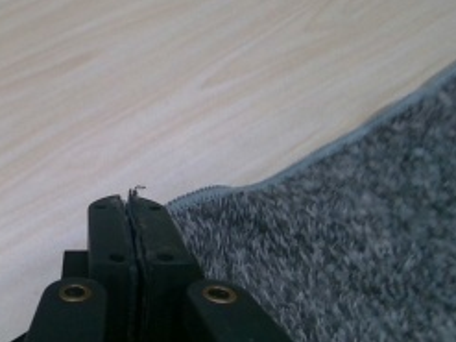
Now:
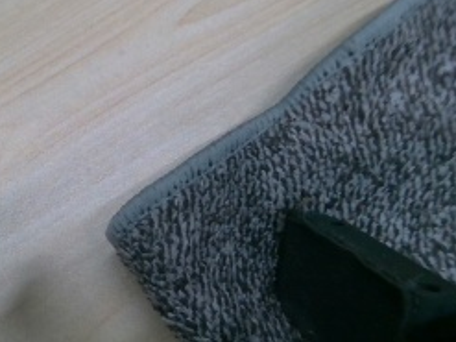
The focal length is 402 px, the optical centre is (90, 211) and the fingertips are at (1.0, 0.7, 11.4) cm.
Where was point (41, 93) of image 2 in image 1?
[118, 126]
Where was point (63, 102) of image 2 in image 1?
[133, 132]
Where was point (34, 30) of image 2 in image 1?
[109, 89]
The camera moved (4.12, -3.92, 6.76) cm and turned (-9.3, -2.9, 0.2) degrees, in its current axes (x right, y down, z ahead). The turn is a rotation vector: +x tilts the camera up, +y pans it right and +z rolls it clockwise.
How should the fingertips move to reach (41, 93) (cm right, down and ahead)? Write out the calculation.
In image 1: (118, 126)
Lens distortion: small
Corrected for the turn = (118, 126) rotated by (9.3, 2.9, -0.2) degrees = (140, 54)
Shift in x = 140 - 41 = 99 px
Pixels from centre = 140 - 90 = 50 px
Depth = (focal length · move right - pixels from centre · move ahead) / shift = (402 · 4.12 - 50 · 6.76) / 99 = (1656.24 - 338) / 99 = 1318.24 / 99 = 13.3 cm
Right of the camera = (x - centre x) · depth / focal length = (41 - 90) · 13.3 / 402 = -1.6 cm
Down from the camera = (y - centre y) · depth / focal length = (93 - 211) · 13.3 / 402 = -3.9 cm
Offset = (right, down, depth) - fingertips = (-1.6, -3.9, 13.3) - (1.0, 0.7, 11.4) = (-2.6, -4.6, 1.9) cm
Between the fingers? no
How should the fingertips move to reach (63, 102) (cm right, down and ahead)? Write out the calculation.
In image 1: (133, 132)
Lens distortion: small
Corrected for the turn = (133, 132) rotated by (9.3, 2.9, -0.2) degrees = (156, 60)
Shift in x = 156 - 63 = 93 px
Pixels from centre = 156 - 90 = 66 px
Depth = (focal length · move right - pixels from centre · move ahead) / shift = (402 · 4.12 - 66 · 6.76) / 93 = (1656.24 - 446.16) / 93 = 1210.08 / 93 = 13.0 cm
Right of the camera = (x - centre x) · depth / focal length = (63 - 90) · 13.0 / 402 = -0.9 cm
Down from the camera = (y - centre y) · depth / focal length = (102 - 211) · 13.0 / 402 = -3.5 cm
Offset = (right, down, depth) - fingertips = (-0.9, -3.5, 13.0) - (1.0, 0.7, 11.4) = (-1.9, -4.2, 1.6) cm
Between the fingers? no
